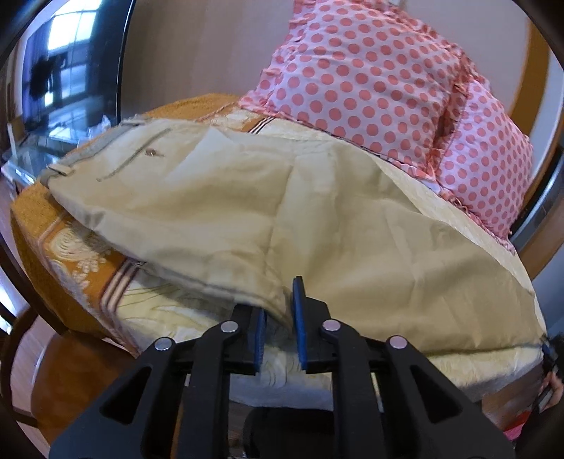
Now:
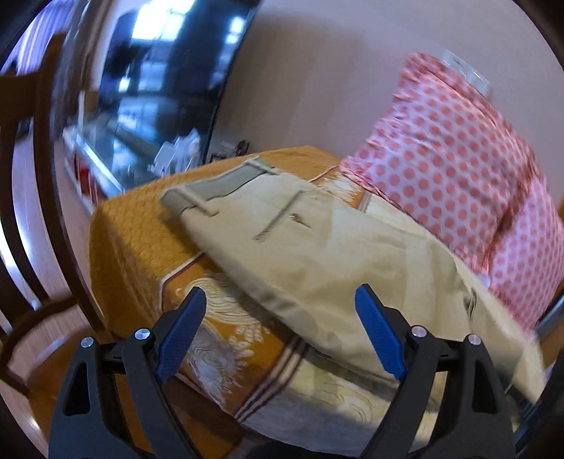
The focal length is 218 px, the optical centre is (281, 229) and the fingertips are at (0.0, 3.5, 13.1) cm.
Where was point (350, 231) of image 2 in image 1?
[212, 149]
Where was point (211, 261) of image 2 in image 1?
[71, 213]
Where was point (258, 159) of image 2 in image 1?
[134, 118]
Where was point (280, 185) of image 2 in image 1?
[145, 131]
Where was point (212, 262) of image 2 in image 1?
[72, 214]
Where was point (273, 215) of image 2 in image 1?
[127, 157]
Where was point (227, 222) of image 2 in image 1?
[82, 176]
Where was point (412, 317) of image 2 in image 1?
[293, 220]
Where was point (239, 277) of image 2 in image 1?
[82, 218]
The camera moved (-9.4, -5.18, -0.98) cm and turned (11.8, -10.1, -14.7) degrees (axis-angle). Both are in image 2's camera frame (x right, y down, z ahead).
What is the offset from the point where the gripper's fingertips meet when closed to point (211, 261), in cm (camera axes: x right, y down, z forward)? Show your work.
Same point in image 1: (71, 213)
Lens distortion: too large to triangulate
Estimated depth ≈ 16.2 cm
Right of the camera ≈ -5.4 cm
Down from the camera ≈ 2.4 cm
Offset = (right, down, depth) - fingertips = (-5.4, 2.4, 16.2) - (0.0, 3.5, 13.1) = (-5.4, -1.1, 3.1) cm
If I closed now, would that point be between the fingertips? no
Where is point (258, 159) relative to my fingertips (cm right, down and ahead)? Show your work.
Same point in image 1: (134, 118)
Lens distortion: too large to triangulate
Estimated depth ≈ 32.1 cm
Right of the camera ≈ -3.6 cm
Down from the camera ≈ -10.7 cm
Offset = (right, down, depth) - fingertips = (-3.6, -10.7, 32.1) - (0.0, 3.5, 13.1) = (-3.6, -14.2, 19.0) cm
If I closed now, would that point be between the fingertips? no
